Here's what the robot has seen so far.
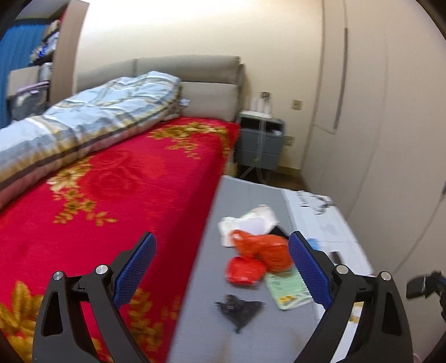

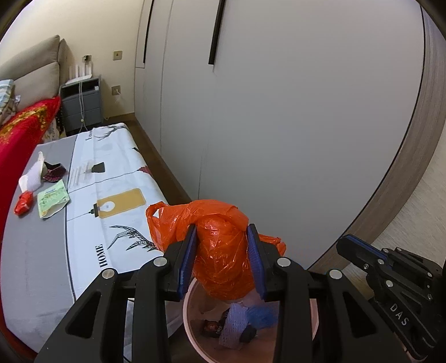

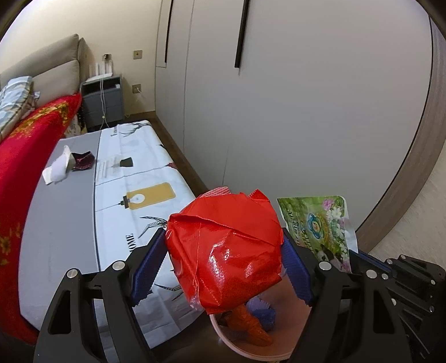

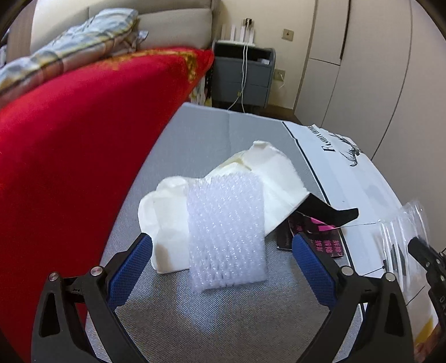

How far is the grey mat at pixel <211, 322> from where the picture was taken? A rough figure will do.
4 inches
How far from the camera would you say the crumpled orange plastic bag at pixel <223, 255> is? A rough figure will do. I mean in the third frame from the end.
4 inches
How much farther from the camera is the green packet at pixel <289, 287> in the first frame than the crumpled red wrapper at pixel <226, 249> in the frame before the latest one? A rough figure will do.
8 inches
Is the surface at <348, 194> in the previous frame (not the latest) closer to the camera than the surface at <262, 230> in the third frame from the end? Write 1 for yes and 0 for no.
1
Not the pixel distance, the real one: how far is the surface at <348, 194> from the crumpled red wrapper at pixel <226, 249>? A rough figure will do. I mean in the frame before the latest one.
11 inches
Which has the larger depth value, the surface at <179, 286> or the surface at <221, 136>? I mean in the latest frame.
The surface at <221, 136>
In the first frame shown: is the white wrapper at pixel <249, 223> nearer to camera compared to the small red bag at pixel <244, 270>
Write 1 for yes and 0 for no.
0
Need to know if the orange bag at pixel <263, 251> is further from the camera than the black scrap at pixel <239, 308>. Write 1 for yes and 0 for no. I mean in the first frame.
1
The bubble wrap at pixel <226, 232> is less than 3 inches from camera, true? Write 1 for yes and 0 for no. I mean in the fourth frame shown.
0
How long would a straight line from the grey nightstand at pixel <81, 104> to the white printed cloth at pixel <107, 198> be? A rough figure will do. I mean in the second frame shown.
44 inches
